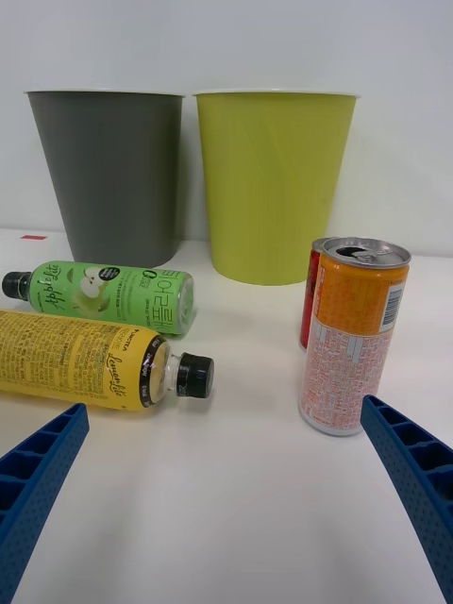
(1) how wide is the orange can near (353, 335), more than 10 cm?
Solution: No
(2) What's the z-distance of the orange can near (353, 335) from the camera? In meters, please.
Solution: Maybe 0.224 m.
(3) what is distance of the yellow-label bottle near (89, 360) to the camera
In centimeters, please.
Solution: The depth is 25.5 cm.
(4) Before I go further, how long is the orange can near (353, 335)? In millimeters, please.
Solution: 137 mm, roughly.
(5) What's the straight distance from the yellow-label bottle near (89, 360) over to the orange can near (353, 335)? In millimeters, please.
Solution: Just about 175 mm.
